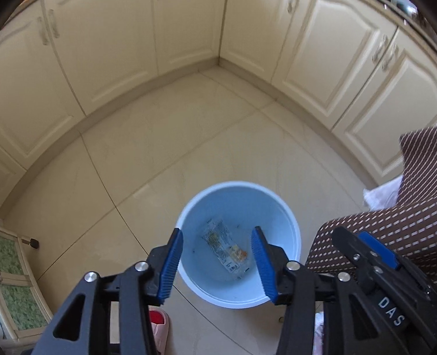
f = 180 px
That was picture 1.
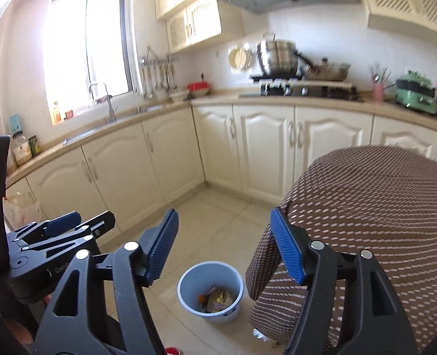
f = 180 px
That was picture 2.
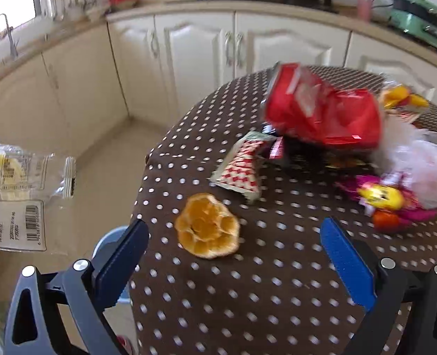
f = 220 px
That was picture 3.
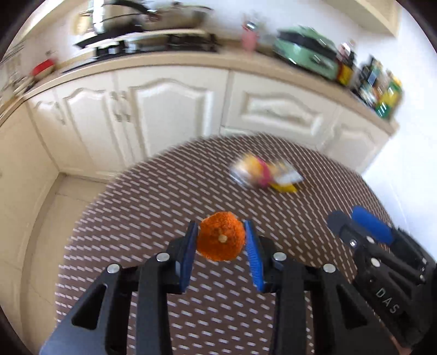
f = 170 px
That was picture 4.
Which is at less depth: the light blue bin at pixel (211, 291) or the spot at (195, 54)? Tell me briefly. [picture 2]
I'd say the light blue bin at pixel (211, 291).
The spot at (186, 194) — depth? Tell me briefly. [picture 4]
19.0 cm or so.
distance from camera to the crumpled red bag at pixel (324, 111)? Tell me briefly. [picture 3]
14.0 cm.
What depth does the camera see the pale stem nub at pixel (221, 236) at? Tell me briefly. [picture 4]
The depth is 11.6 cm.
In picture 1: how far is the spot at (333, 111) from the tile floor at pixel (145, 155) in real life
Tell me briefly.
About 85.6 cm.
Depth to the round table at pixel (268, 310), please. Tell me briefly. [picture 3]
Somewhere near 9.9 cm.
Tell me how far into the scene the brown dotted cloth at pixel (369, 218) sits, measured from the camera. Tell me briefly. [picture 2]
Depth: 18.1 cm.
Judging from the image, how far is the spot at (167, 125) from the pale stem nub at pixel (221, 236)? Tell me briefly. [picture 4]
Somewhere around 57.7 cm.
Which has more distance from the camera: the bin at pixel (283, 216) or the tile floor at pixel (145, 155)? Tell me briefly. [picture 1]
It's the tile floor.
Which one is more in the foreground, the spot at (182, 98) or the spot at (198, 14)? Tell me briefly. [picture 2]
The spot at (198, 14) is the nearer one.
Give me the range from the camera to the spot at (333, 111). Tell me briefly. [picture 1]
It's about 66.6 cm away.
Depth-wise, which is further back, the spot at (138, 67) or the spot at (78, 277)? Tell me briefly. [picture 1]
It would be the spot at (138, 67).
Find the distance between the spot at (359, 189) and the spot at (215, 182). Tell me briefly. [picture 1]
It's about 74.9 cm.
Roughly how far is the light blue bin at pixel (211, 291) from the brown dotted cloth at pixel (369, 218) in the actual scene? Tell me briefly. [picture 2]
Best guess: 75.2 cm.
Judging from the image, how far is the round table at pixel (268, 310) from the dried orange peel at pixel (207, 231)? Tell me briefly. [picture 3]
5.9 cm or so.
